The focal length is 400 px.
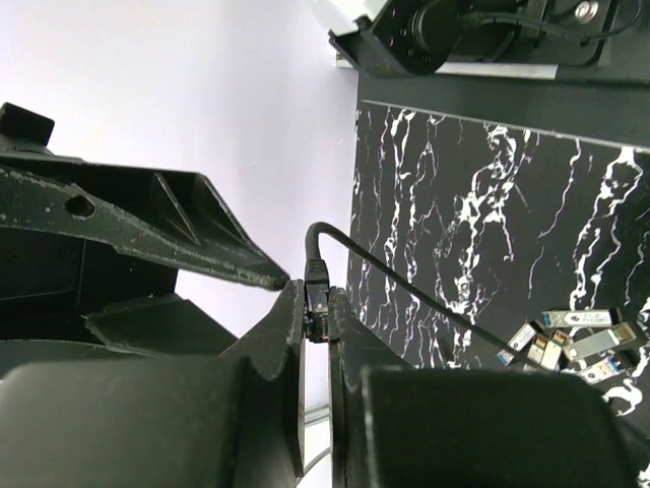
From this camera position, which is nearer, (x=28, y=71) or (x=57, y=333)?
(x=57, y=333)

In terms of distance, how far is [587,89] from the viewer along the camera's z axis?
30.3 centimetres

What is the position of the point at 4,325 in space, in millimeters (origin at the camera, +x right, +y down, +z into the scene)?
(-126, 31, 153)

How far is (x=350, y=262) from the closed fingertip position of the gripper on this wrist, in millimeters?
540

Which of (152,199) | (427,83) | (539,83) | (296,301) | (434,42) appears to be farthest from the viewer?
(427,83)

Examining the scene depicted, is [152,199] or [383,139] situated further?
[383,139]

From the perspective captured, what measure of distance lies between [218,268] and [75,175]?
69mm

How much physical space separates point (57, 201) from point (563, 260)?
1.185ft

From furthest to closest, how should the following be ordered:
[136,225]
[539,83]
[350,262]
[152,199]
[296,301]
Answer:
[350,262], [539,83], [152,199], [136,225], [296,301]

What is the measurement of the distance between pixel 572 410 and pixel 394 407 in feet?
0.051

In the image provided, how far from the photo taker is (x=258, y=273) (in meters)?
0.156

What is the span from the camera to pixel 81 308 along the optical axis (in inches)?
7.20

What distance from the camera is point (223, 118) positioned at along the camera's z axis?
1.913 feet

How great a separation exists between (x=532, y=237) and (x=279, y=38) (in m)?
0.448

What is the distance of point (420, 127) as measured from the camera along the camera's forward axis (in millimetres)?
475

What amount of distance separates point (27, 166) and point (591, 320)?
377 millimetres

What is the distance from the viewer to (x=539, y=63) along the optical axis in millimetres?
325

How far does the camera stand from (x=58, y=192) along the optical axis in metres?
0.139

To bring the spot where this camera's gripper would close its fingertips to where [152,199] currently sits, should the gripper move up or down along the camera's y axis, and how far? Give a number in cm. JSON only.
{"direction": "up", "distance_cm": 4.2}

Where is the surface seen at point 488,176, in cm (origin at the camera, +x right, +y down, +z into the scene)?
(16.3, -7.2, 39.8)

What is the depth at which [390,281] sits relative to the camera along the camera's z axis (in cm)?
58.4

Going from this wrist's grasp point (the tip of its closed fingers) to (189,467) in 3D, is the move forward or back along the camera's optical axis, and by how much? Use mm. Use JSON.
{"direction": "back", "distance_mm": 114}

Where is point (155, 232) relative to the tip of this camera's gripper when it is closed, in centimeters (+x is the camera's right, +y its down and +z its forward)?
(-6.3, -2.5, 0.1)

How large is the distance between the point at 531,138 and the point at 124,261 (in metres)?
0.337

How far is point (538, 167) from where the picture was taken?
13.64 inches

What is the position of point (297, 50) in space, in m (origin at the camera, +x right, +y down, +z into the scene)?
(-0.044, -0.297, 0.592)

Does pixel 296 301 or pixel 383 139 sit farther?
pixel 383 139
